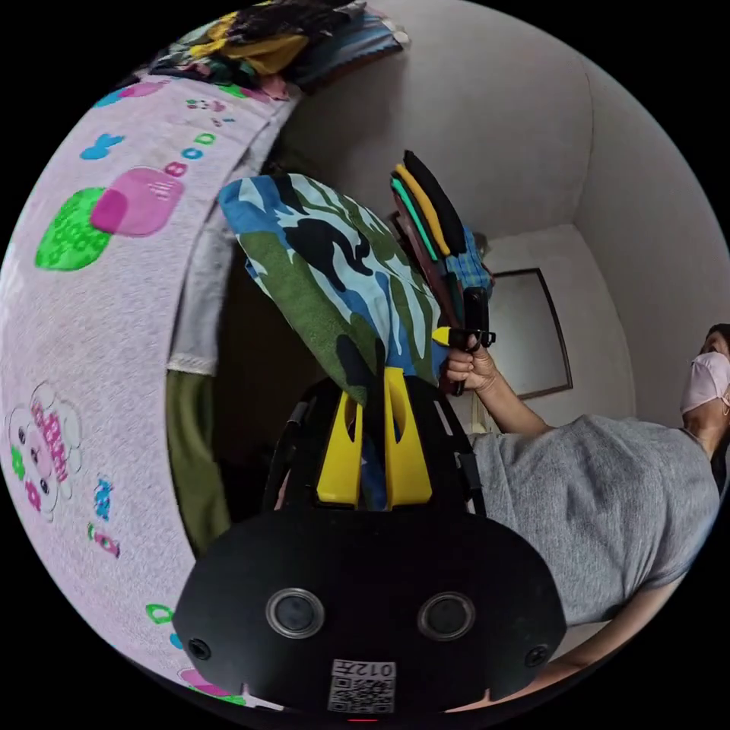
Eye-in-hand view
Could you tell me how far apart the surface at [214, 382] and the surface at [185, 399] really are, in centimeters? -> ~2.2 centimeters
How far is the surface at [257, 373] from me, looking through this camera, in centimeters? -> ~14.3 centimeters
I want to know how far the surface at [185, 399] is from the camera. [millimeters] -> ~95 millimeters
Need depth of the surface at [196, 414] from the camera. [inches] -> ~3.9 inches
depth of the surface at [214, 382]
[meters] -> ~0.113 meters
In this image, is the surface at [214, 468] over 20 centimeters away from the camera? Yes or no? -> no
